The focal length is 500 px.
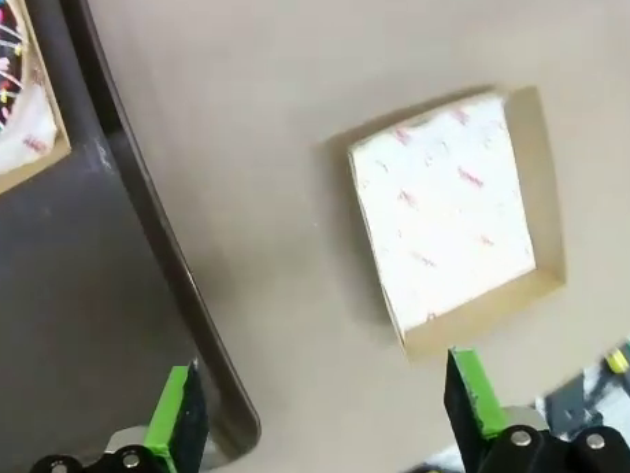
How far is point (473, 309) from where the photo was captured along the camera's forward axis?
1.088 feet

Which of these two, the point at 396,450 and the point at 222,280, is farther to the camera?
the point at 396,450

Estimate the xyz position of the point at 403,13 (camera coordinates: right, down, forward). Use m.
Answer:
(0.053, -0.133, 0.273)

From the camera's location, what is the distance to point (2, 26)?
185 millimetres

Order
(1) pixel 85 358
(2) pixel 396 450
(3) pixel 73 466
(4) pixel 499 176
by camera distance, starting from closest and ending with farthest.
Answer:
(3) pixel 73 466 → (1) pixel 85 358 → (4) pixel 499 176 → (2) pixel 396 450

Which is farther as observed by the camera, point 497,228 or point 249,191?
point 497,228

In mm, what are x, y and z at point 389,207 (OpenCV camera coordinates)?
(46, -18, 302)

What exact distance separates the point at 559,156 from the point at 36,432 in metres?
0.417

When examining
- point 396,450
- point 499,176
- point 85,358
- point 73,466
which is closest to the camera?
point 73,466

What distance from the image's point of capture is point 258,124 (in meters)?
0.271

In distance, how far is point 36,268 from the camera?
0.846 feet

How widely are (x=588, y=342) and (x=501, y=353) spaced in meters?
0.098

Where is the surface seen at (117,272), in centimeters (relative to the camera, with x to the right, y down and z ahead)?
(-11.4, 2.1, 27.1)

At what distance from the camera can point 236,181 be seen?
0.908ft

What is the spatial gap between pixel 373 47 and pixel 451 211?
117mm

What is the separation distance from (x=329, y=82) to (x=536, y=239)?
0.614ft

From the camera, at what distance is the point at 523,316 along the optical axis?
354 millimetres

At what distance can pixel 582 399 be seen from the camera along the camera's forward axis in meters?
0.616

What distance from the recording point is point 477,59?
29.2cm

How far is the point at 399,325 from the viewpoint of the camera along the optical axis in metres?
0.324

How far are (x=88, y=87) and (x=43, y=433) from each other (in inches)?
9.03

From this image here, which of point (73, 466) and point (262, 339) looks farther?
point (262, 339)
